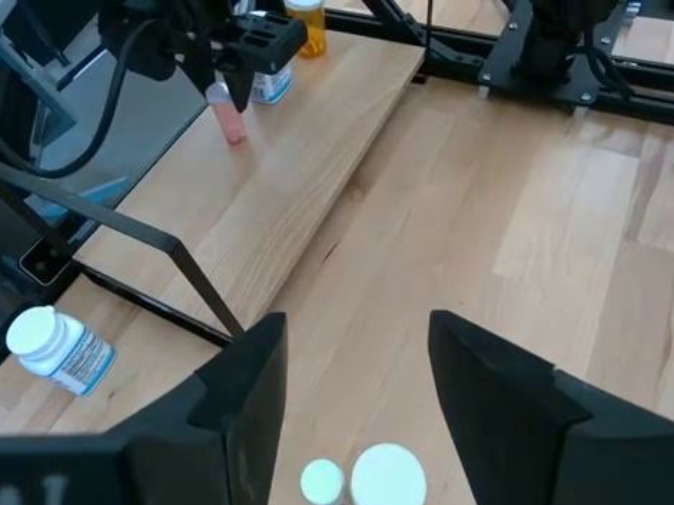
Does moving the small bottle at 66,355 leftward, as the camera sees it, eat into the gap between it and the white round bottle cap at 387,477?

no

Turn the image a quarter turn counterclockwise. Which of the white round bottle cap at 387,477 or the small bottle at 66,355 would then be further right?

the white round bottle cap

If the small bottle at 66,355 were slid left in the camera's view with the gripper held still, would the two get closer?

no

